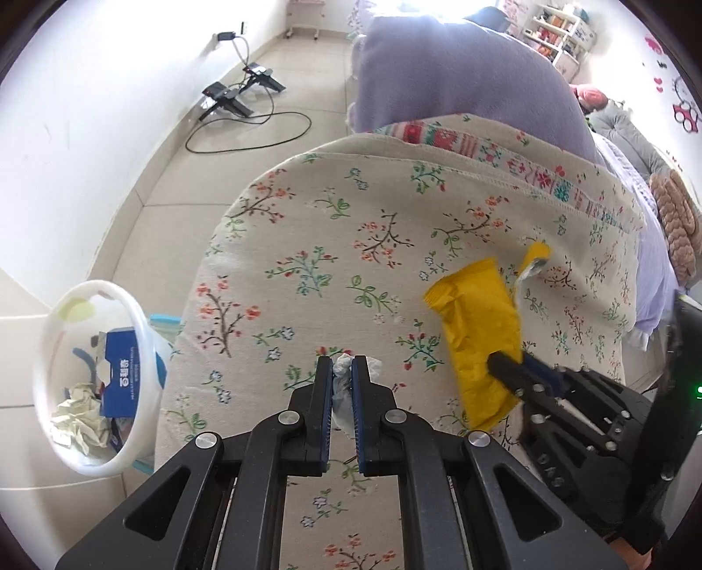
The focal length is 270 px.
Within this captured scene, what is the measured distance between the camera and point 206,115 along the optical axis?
781mm

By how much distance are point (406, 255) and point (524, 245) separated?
119mm

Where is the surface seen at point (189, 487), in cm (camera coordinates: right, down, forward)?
(-3.7, 4.7, 4.5)

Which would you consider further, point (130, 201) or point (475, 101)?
point (130, 201)

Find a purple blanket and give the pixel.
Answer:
(460,74)

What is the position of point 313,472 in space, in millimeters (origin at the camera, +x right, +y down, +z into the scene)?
(-9, 52, 67)

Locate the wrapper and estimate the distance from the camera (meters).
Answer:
[480, 333], 0.184 meters

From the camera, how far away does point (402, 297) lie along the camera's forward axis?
0.226m

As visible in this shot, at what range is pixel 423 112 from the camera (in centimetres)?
18.7

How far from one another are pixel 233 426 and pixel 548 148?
33.3 centimetres

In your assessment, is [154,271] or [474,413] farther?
[154,271]

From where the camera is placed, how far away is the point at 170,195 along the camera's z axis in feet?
2.049

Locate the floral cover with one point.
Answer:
[351, 244]

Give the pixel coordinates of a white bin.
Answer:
(87, 385)

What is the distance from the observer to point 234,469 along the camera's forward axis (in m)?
0.063

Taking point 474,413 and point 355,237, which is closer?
point 474,413

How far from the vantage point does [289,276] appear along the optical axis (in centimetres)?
21.4

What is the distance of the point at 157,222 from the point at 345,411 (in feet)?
2.397

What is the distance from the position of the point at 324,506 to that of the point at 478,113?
33.1cm

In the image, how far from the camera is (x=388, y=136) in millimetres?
199

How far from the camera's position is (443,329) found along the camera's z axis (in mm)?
221

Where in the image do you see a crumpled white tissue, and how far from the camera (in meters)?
(339,385), 0.115 meters
